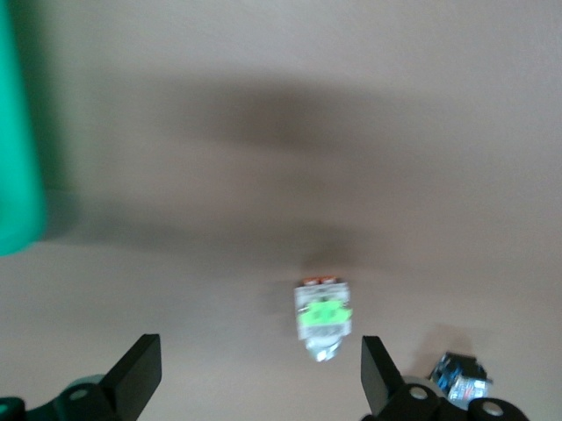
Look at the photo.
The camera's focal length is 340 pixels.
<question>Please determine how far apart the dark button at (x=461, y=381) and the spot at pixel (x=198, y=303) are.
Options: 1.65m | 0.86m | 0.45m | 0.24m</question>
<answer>0.24m</answer>
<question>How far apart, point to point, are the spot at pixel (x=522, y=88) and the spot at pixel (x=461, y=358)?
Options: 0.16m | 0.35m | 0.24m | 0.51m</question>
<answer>0.24m</answer>
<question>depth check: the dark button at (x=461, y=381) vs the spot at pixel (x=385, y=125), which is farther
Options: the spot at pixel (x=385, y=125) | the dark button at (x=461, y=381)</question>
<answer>the dark button at (x=461, y=381)</answer>
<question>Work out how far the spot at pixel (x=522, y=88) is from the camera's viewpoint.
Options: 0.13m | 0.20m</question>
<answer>0.20m</answer>
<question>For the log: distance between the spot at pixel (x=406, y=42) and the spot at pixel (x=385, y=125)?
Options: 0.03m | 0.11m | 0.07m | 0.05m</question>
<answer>0.05m</answer>
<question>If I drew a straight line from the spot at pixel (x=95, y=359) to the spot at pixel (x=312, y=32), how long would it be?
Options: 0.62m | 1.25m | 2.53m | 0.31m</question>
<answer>0.31m</answer>
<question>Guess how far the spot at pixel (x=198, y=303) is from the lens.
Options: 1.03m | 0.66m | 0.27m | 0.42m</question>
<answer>0.27m</answer>
